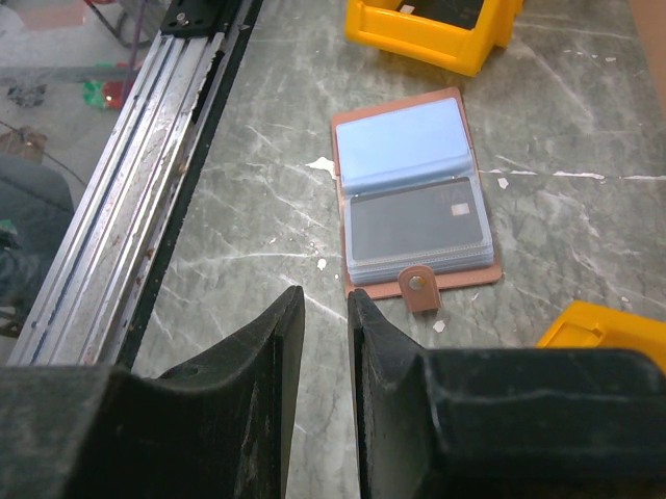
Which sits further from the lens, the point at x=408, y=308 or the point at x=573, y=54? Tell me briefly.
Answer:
I'd go with the point at x=573, y=54.
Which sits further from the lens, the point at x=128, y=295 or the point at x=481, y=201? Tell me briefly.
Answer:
I'd go with the point at x=128, y=295.
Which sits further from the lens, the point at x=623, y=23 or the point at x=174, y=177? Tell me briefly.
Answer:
I'd go with the point at x=174, y=177.
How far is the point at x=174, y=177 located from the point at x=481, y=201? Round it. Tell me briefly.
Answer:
Estimated: 27 cm.
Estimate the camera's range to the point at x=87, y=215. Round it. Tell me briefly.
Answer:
It's roughly 38 cm from the lens.
